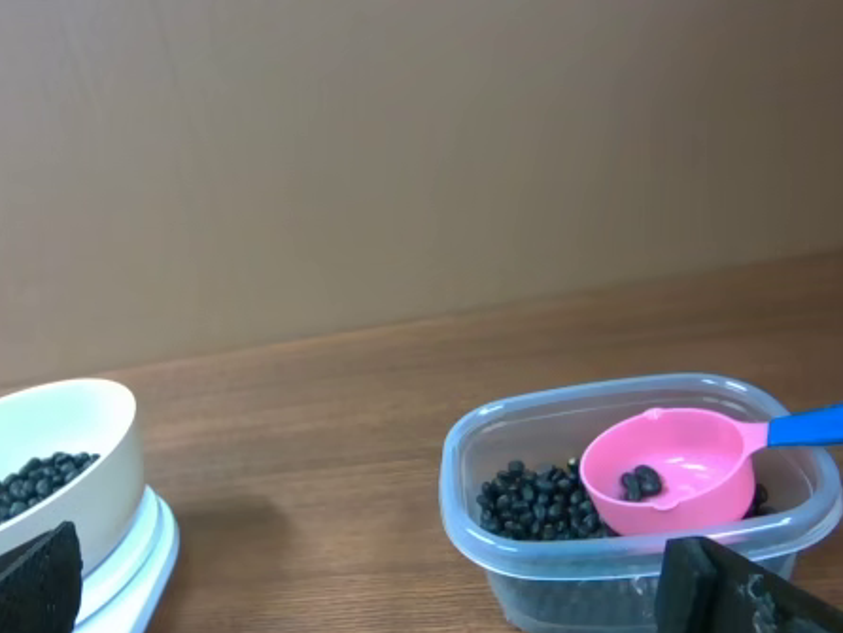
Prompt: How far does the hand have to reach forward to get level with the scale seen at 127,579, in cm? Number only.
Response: 17.4

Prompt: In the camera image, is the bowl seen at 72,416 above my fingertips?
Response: yes

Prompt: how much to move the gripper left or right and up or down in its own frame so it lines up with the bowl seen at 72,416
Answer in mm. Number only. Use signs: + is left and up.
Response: 208, -146

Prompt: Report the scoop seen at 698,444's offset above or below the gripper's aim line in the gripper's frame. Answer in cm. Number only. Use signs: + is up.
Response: -10.1

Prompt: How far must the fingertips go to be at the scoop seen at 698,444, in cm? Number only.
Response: 26.0

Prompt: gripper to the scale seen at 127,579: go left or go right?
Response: left

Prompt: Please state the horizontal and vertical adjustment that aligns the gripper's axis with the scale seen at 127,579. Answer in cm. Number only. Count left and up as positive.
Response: 13.8, -18.5

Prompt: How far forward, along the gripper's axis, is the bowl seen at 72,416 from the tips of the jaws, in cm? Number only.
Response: 27.8

